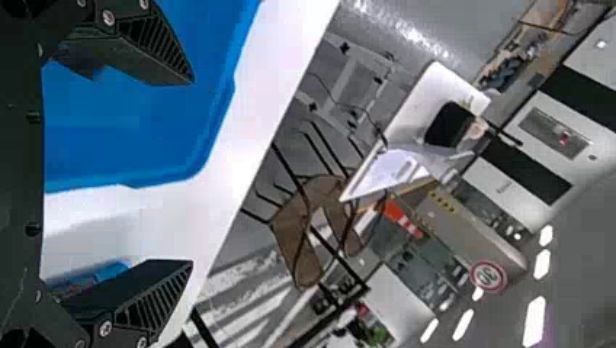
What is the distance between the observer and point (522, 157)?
875.4 centimetres

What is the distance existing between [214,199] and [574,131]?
10224mm

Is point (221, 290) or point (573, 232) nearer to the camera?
point (221, 290)

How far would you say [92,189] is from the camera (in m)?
0.372

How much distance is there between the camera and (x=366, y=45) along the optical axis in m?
1.941

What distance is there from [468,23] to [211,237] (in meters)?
3.036

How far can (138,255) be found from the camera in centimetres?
51.1

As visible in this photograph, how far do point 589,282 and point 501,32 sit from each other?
11.675 ft

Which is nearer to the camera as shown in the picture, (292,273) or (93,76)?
(93,76)

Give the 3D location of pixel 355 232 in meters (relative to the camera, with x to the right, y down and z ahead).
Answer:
(0.338, 0.435, 2.278)

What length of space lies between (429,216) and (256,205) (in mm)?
6830

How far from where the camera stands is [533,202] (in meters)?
8.660

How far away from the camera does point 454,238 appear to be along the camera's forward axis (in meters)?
7.797

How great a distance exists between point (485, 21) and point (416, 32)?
1278mm

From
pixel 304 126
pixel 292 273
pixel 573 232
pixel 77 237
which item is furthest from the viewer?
pixel 573 232

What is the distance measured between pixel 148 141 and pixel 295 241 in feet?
5.025

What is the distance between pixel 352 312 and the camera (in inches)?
80.01

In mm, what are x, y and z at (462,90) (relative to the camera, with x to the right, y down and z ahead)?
(673, -360, 1365)

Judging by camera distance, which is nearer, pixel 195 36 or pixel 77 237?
pixel 195 36

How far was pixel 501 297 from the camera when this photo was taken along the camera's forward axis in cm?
669.1

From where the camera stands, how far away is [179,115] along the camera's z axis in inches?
13.22

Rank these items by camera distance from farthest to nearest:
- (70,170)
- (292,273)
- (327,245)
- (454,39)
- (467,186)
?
(467,186)
(454,39)
(327,245)
(292,273)
(70,170)

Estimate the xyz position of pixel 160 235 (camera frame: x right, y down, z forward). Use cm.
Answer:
(-24.4, 10.4, 51.6)
